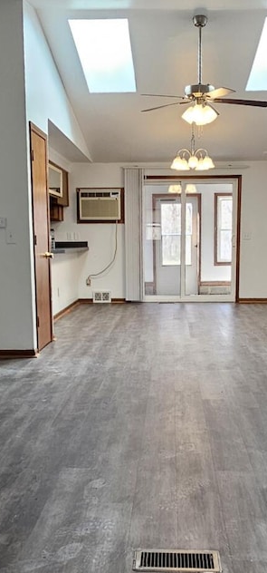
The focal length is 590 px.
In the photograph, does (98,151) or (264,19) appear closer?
(264,19)

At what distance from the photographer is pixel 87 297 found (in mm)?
9993

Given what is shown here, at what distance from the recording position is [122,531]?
227 centimetres

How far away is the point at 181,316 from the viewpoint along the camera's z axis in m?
8.25

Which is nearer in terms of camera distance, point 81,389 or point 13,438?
point 13,438

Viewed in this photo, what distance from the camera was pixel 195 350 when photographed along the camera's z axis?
5.93 m

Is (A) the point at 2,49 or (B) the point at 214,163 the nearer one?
(A) the point at 2,49

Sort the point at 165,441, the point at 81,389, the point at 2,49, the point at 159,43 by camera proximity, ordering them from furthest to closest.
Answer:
the point at 159,43
the point at 2,49
the point at 81,389
the point at 165,441

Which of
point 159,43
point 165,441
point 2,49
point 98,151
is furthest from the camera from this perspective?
point 98,151

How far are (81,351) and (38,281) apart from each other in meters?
0.81

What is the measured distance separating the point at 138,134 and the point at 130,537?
7.37m

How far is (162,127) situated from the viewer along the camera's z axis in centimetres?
866

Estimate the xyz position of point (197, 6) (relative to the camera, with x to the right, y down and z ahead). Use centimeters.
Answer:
(59, -250, 566)

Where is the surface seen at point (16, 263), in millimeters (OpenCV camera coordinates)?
(-1084, -196, 5604)

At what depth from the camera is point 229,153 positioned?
951cm

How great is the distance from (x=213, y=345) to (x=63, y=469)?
3.49 meters

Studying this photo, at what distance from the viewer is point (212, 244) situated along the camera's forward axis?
10.6m

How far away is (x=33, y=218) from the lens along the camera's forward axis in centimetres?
577

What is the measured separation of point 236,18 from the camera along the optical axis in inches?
249

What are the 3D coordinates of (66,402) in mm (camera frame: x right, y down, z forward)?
(-471, 822, 4136)

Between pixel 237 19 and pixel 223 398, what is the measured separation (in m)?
4.13

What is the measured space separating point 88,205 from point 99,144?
108 cm

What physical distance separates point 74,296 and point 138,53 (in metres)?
3.99
